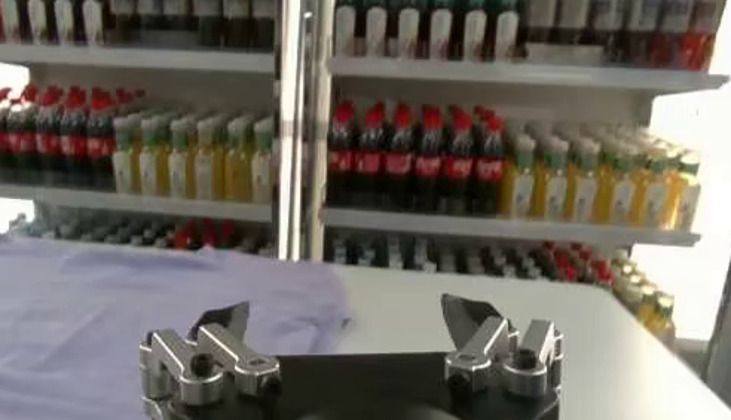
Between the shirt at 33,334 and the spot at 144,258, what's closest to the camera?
shirt at 33,334
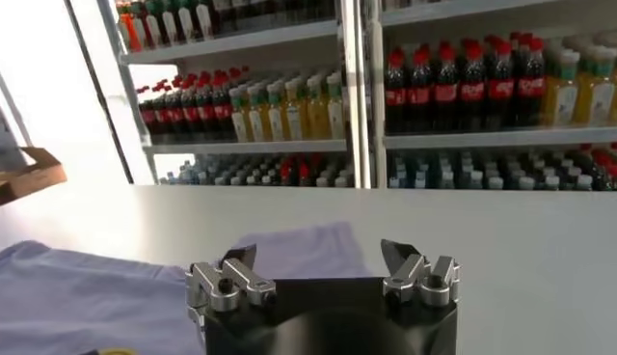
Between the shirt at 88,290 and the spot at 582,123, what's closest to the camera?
shirt at 88,290
